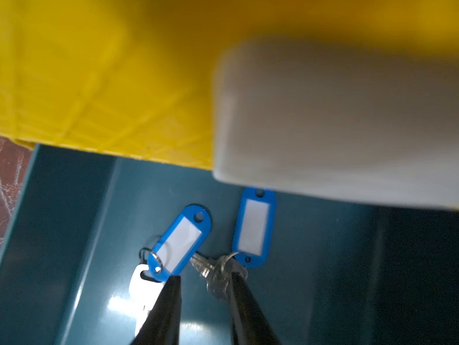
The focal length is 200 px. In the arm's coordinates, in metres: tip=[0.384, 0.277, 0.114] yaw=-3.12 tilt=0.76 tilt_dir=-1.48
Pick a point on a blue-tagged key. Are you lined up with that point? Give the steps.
Blue-tagged key: at (176, 246)
Spot straight below the gripper: (207, 271)
Error right in the image ≈ -0.021 m
Error up in the image ≈ 0.013 m
Image right, in the arm's axes = (cos(yaw), sin(yaw)) = (cos(-3.12), sin(-3.12)) = (-1.000, -0.022)
Image up, in the arm's axes = (-sin(yaw), cos(yaw)) = (0.022, -1.000)
Move = error right × image right + error up × image up = -0.021 × (-1.000, -0.022) + 0.013 × (0.022, -1.000) = (0.021, -0.013) m
Target = tip + move = (0.384, 0.277) + (0.021, -0.013) = (0.405, 0.264) m
Length of the move = √(0.021² + (-0.013)²) = 0.025 m
Lined up (within 0.02 m)? 0.025 ≥ 0.02, so no
